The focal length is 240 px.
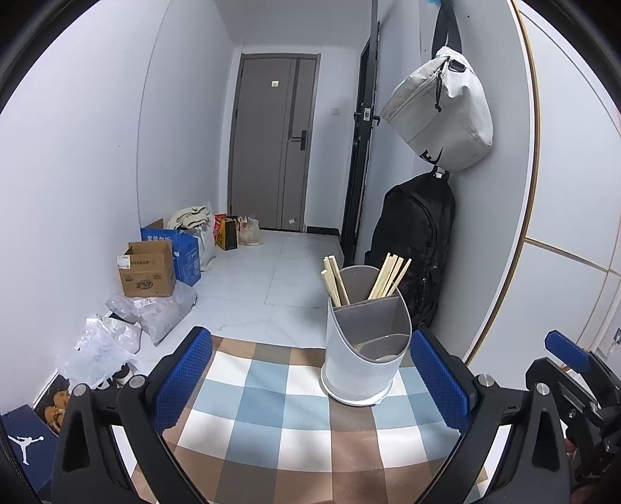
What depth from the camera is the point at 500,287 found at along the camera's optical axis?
13.22 inches

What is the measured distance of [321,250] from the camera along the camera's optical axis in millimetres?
2089

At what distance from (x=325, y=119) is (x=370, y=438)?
8.226 feet

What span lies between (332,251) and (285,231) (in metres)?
0.690

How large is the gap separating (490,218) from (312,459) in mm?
498

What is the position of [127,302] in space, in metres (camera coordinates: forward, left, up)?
(0.842, 0.821, -0.173)

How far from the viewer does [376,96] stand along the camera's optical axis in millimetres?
1066

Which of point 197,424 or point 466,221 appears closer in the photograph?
point 197,424

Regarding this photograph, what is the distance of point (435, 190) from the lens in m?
0.475

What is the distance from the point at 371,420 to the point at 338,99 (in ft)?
8.416

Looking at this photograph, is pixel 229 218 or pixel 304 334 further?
pixel 229 218

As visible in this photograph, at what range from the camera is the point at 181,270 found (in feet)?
3.814

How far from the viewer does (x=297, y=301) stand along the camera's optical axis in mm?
1316

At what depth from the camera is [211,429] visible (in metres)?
0.234

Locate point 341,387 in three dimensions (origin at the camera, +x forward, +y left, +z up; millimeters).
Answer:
(292, -43, -166)

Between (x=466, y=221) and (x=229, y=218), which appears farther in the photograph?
(x=229, y=218)

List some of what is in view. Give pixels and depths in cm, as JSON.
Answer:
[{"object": "grey bag", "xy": [443, 113], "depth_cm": 32.7}, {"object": "grey door", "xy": [271, 147], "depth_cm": 222.8}, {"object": "white utensil holder", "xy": [360, 360], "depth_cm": 25.5}, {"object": "checked tablecloth", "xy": [271, 418], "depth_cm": 26.8}, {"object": "black backpack", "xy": [419, 248], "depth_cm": 45.5}]

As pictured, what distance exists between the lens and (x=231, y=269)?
5.216 feet
